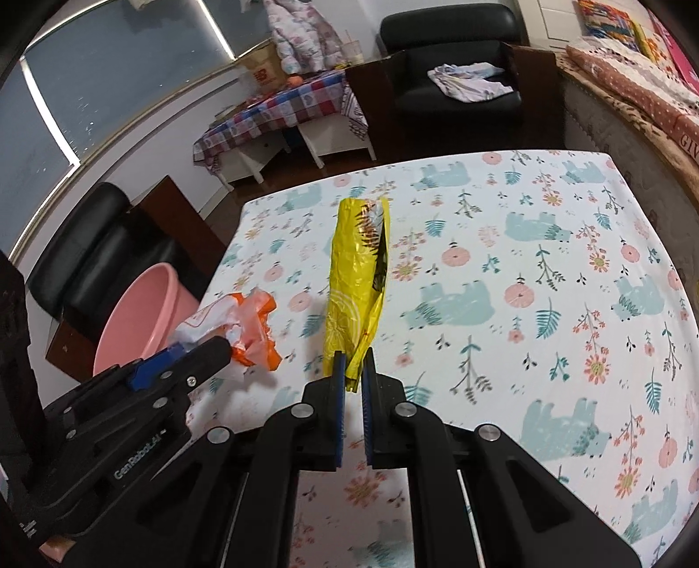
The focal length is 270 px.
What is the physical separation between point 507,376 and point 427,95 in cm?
116.3

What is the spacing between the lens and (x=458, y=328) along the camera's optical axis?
0.174 metres

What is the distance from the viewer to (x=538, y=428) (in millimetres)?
112

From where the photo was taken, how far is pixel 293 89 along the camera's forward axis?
113.4 centimetres

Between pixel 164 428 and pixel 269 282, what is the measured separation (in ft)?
0.692

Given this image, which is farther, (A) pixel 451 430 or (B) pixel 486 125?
(B) pixel 486 125

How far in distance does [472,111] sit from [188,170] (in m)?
1.845

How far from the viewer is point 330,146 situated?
141.0 centimetres

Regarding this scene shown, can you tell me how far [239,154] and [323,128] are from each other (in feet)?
2.227

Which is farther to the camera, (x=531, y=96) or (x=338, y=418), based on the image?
(x=531, y=96)

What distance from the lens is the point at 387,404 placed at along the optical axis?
3.27 inches

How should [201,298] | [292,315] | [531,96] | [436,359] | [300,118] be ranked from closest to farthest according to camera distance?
[436,359]
[292,315]
[531,96]
[201,298]
[300,118]

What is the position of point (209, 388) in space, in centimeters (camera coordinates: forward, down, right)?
(21.6, 9.7, -13.1)

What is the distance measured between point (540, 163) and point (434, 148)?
100.0 centimetres

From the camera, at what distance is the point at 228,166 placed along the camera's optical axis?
1742 millimetres

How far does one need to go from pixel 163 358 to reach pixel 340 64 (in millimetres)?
1798

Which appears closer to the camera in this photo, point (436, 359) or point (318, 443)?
point (318, 443)

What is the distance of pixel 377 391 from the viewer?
89 millimetres

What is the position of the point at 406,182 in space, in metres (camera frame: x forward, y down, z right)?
(0.289, -0.115, 0.065)

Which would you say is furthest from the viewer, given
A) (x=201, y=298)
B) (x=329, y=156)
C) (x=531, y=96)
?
(x=329, y=156)

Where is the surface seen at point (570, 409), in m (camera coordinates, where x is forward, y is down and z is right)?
(0.108, 0.074, 0.132)

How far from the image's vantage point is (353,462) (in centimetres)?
14.2

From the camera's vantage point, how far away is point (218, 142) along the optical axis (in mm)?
1513
